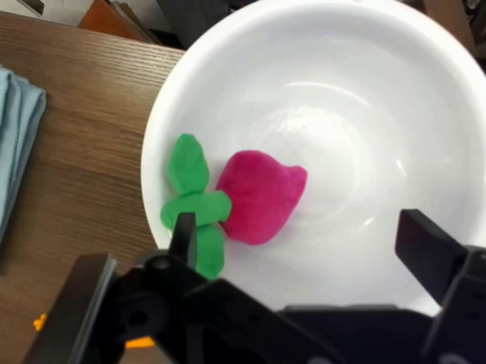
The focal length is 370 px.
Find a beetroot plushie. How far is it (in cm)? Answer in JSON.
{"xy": [262, 185], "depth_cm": 24.0}
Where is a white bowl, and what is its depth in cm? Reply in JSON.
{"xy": [334, 84], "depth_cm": 26.8}
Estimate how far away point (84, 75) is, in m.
0.301
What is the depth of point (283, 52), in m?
0.251
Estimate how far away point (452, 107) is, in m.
0.224
